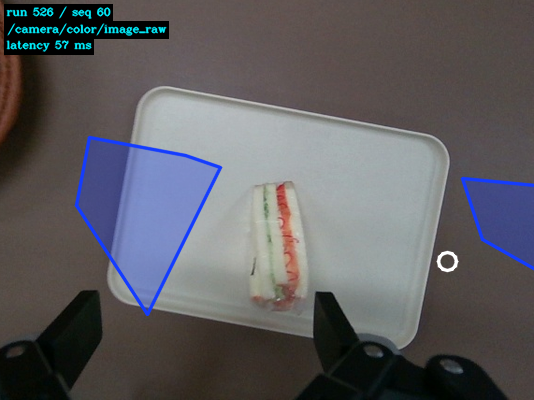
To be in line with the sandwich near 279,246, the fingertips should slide 6 cm to the right.
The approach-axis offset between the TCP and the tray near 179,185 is 28 cm.
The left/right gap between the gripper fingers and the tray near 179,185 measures 6 cm to the left.
